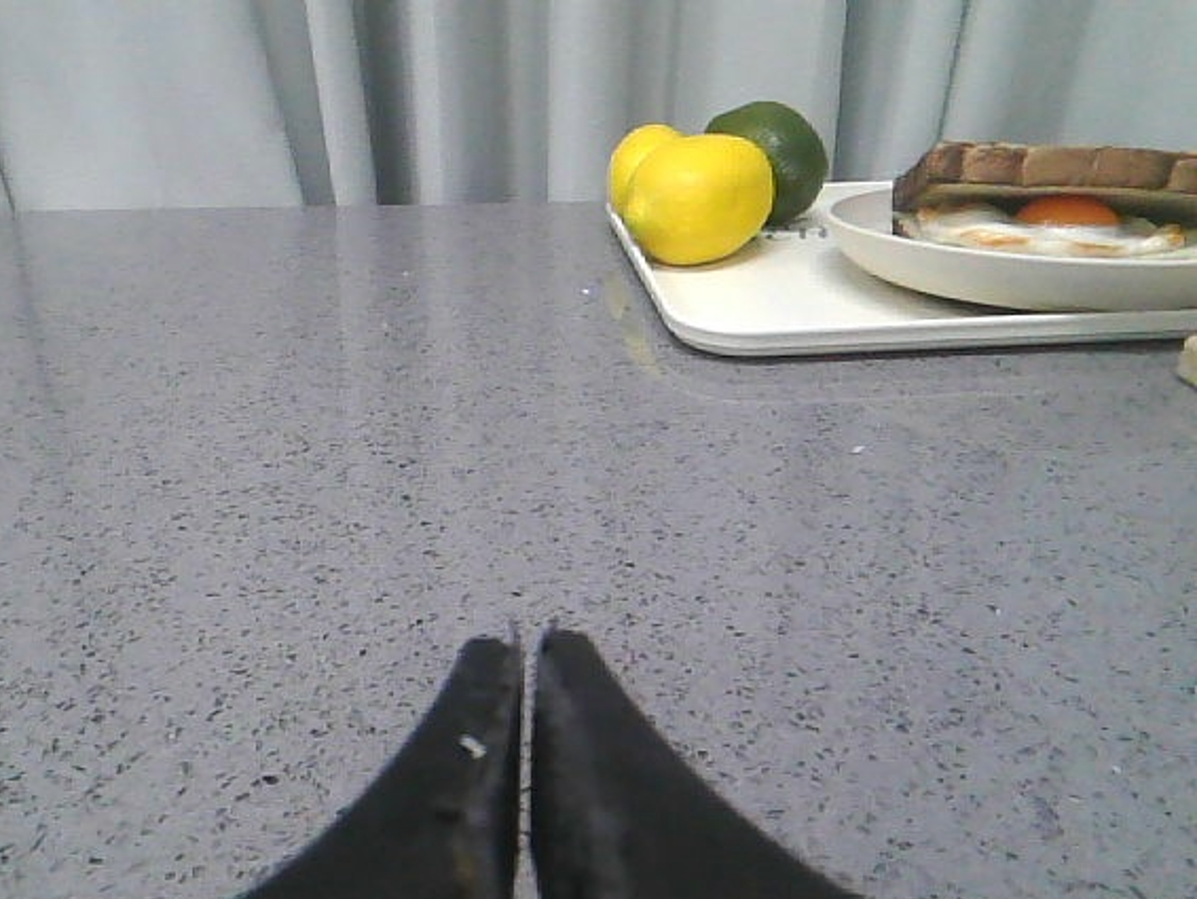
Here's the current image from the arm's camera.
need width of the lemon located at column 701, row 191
I'd say 7 centimetres.
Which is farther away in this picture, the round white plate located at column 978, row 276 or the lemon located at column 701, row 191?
The lemon sits farther back.
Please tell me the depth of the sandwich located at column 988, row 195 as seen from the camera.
Roughly 47 centimetres.
